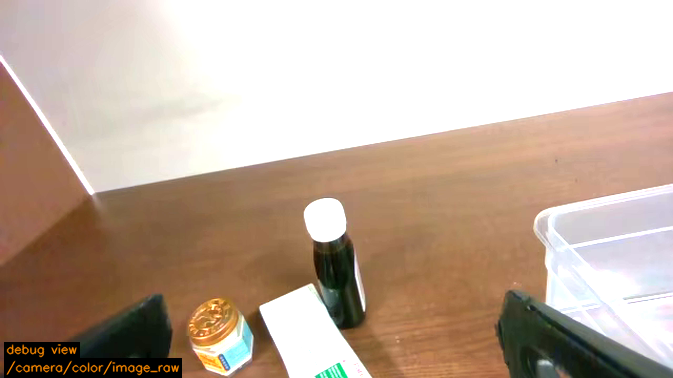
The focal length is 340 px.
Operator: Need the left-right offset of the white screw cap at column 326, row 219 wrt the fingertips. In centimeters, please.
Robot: Left by 0.8 centimetres.
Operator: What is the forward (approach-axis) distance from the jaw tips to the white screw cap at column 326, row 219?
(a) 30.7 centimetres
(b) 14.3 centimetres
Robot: b
